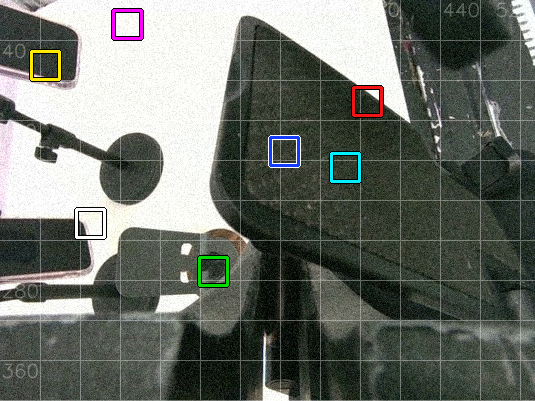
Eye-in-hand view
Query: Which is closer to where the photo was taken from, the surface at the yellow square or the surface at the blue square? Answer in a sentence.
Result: The surface at the blue square is in front.
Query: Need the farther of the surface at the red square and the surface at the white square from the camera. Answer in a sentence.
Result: That's the surface at the white square.
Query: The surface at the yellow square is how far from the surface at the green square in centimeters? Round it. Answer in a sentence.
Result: I'd say 26 centimeters.
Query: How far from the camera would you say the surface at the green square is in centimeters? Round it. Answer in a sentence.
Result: The camera is 43 centimeters from the surface at the green square.
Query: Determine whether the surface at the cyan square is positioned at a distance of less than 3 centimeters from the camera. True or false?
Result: False
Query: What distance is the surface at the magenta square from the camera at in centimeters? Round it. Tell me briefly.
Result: About 65 centimeters from the camera.
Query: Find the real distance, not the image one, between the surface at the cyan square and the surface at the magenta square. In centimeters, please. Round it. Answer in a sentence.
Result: They're about 70 centimeters apart.
